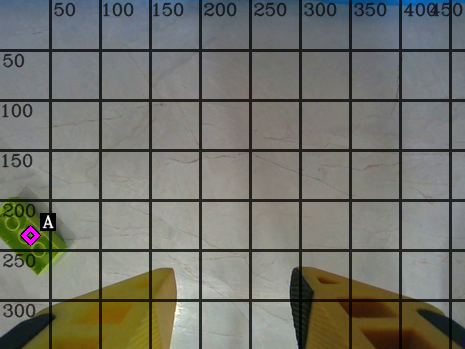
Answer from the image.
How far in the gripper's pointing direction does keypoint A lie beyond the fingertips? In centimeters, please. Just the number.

12.8

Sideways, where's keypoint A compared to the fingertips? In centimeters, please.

17.4 left

